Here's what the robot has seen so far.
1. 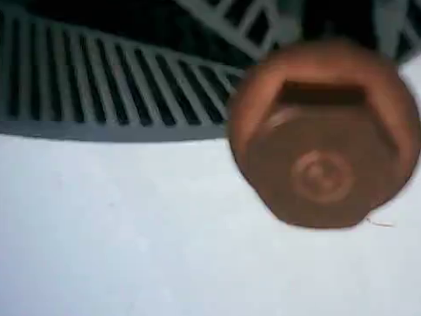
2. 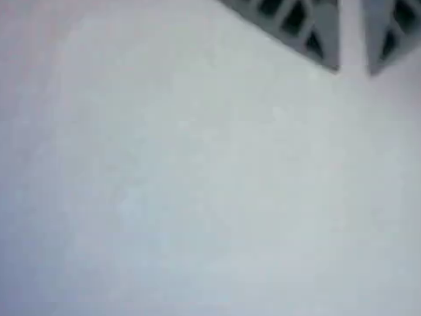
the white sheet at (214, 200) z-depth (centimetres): 17
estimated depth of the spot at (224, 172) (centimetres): 17
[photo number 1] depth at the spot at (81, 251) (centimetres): 22
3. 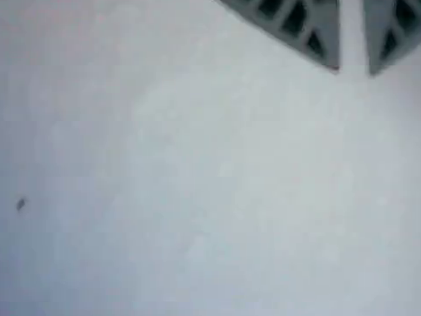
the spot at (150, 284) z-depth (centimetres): 16
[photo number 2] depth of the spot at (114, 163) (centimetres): 17
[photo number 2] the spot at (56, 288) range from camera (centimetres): 16
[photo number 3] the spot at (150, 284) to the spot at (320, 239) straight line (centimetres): 7
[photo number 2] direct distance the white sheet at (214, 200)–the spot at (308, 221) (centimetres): 4
